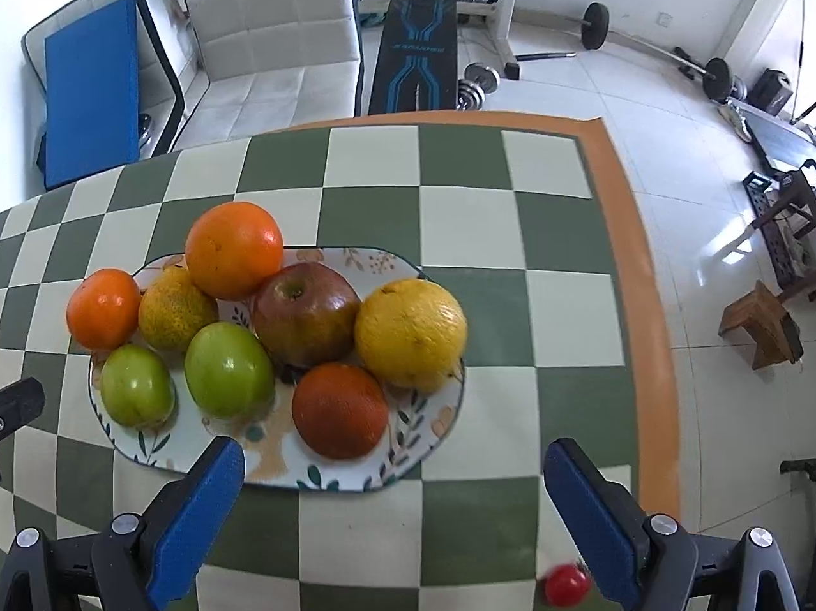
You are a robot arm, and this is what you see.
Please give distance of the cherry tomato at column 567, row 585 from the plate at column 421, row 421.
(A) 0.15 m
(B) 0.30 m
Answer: (A) 0.15 m
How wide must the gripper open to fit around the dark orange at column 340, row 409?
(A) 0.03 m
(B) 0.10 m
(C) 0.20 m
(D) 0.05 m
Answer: (D) 0.05 m
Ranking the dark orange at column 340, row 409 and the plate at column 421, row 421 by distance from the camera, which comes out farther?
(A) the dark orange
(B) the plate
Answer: (B) the plate
